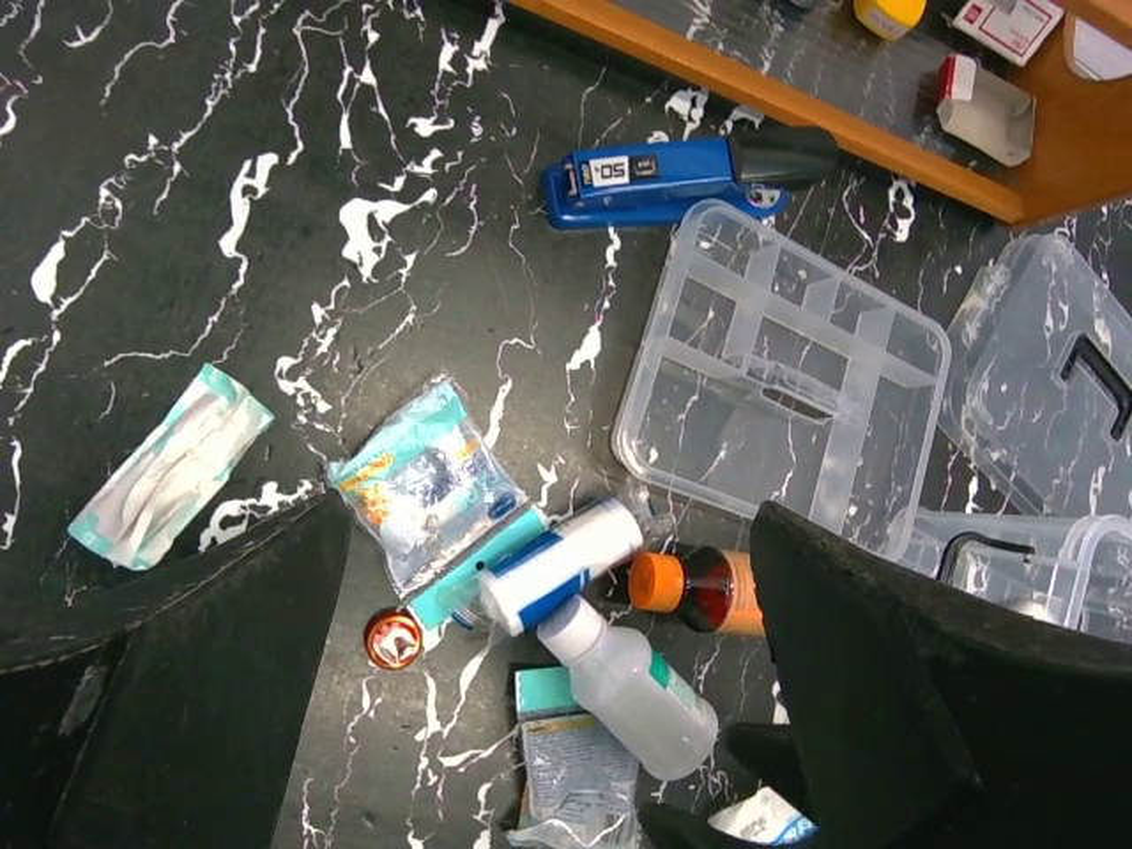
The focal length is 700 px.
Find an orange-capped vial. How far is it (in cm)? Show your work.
Location: (395, 641)
Edges: (393, 609), (393, 669)
Apparent size = 669 - 609 = 60 px
Physical size ≈ 2.8 cm
Distance = focal length × physical size / apparent size = 700 × 2.8 / 60 = 32.7 cm
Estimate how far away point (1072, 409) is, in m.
0.509
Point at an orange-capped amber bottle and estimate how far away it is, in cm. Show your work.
Location: (704, 588)
Edges: (695, 630), (700, 548)
Apparent size = √((700 - 695)² + (630 - 548)²) = 82 px
Physical size ≈ 4.1 cm
Distance = focal length × physical size / apparent size = 700 × 4.1 / 82 = 35.0 cm
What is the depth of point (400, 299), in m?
0.333
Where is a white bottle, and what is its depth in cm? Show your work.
Location: (623, 681)
Edges: (553, 611), (703, 762)
Apparent size = √((703 - 553)² + (762 - 611)²) = 213 px
Physical size ≈ 10.4 cm
Distance = focal length × physical size / apparent size = 700 × 10.4 / 213 = 34.2 cm
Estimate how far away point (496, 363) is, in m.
0.349
